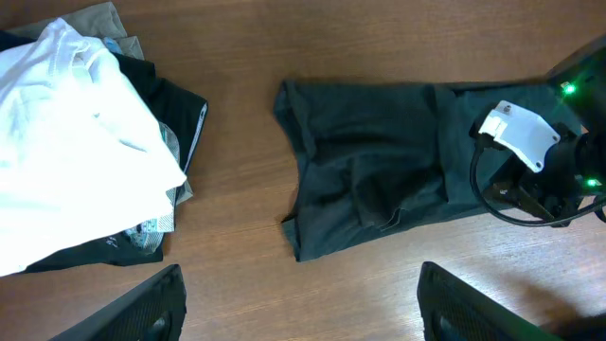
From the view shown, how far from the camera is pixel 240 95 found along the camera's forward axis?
44.7 centimetres

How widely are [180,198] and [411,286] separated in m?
0.355

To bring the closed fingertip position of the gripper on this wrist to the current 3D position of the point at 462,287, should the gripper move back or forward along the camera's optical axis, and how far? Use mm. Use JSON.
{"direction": "back", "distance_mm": 20}

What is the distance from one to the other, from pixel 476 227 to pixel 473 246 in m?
0.029

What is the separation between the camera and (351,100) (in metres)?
0.461

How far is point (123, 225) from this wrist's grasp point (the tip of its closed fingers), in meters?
0.304

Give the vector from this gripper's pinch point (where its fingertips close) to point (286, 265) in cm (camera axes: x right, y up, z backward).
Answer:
(-2.5, -10.1, -34.2)

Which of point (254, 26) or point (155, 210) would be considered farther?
point (254, 26)

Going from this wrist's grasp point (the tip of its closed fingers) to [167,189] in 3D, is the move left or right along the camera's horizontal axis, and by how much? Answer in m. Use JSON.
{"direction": "left", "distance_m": 0.158}

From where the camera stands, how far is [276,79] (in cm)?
45.5

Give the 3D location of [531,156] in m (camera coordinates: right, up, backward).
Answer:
(0.229, 0.014, -0.308)

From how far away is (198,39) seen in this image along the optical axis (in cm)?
44.6

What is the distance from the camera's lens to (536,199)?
30.4 centimetres

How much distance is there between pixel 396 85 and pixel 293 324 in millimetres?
385

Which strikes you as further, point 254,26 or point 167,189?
point 254,26

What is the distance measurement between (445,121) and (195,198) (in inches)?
15.35

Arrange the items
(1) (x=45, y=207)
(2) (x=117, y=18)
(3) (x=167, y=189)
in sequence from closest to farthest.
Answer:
(1) (x=45, y=207) → (3) (x=167, y=189) → (2) (x=117, y=18)

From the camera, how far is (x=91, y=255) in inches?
13.94

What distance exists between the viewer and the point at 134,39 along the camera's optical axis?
1.406ft

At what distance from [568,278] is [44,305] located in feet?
2.521

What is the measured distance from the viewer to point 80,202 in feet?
1.004

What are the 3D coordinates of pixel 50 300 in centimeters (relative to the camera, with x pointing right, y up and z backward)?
(-33.4, -17.1, -40.0)

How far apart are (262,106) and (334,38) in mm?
154

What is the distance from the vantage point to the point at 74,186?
0.987 feet

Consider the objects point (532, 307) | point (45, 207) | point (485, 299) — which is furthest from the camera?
point (532, 307)

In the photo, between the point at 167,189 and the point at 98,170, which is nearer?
the point at 98,170

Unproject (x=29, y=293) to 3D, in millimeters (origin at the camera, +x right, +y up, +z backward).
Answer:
(-359, -160, -397)
